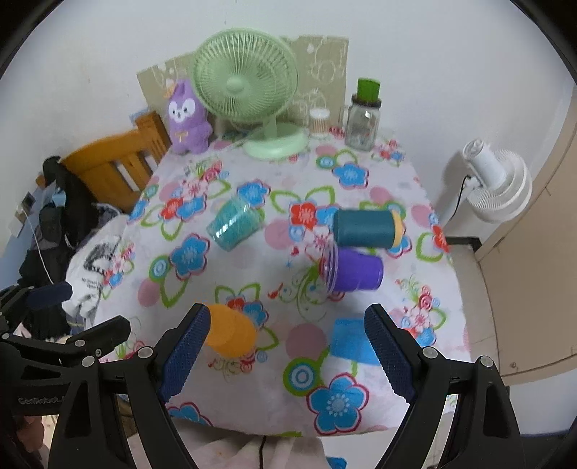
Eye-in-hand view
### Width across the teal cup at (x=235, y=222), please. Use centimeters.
7.8 cm

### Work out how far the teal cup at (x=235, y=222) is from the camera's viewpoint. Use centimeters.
34.4 cm

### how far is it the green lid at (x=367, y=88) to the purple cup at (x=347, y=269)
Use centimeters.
40.2 cm

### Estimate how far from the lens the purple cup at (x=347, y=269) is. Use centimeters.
28.0 cm

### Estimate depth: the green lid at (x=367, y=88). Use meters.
0.375 m

